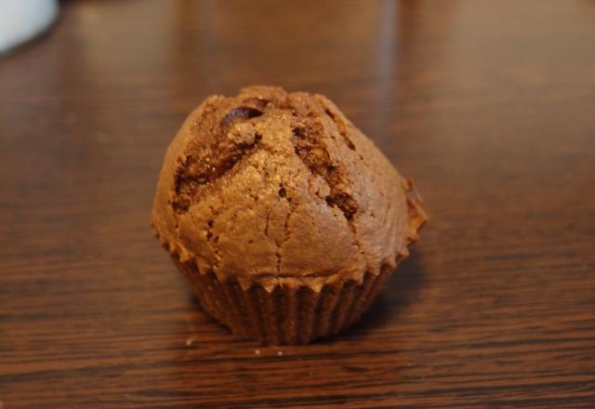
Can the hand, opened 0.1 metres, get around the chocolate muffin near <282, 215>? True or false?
true
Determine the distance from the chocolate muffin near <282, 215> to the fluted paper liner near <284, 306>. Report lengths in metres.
approx 0.028 metres
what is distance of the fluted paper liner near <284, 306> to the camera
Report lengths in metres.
Its depth is about 0.288 metres.
